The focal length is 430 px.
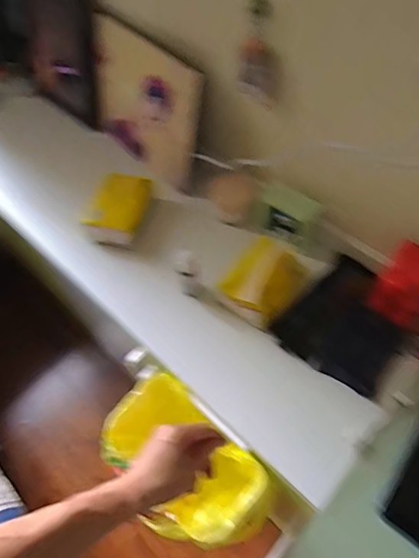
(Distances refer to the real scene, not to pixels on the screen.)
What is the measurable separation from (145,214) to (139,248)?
68 millimetres

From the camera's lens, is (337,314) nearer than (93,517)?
No

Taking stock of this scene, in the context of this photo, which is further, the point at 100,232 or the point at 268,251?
the point at 100,232

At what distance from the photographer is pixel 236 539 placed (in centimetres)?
68.1

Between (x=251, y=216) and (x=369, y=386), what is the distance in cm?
36.3

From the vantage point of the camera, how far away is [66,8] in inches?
39.32

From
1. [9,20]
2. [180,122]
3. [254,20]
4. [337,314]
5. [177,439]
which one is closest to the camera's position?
[177,439]

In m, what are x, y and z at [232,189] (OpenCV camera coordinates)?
(0.044, -0.170, 0.813)

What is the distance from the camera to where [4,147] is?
1.118 metres

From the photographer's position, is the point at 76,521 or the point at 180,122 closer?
the point at 76,521

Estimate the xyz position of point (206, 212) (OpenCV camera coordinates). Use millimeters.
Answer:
(-5, -130, 839)

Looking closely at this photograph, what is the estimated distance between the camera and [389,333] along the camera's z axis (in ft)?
2.197

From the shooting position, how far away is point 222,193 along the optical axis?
824 millimetres

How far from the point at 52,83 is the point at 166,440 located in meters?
0.962

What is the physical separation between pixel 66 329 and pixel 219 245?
0.806m

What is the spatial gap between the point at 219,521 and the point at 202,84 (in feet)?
2.218

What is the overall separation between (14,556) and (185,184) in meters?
0.633

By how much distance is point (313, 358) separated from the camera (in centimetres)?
67.9

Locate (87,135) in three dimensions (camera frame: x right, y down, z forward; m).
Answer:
(-0.331, -0.391, 1.181)

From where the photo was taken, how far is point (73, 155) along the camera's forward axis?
1195mm

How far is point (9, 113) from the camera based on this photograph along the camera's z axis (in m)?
1.064

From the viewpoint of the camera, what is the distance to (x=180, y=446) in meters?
0.514

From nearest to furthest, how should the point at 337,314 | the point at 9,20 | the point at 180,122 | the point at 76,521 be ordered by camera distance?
the point at 76,521 → the point at 337,314 → the point at 180,122 → the point at 9,20
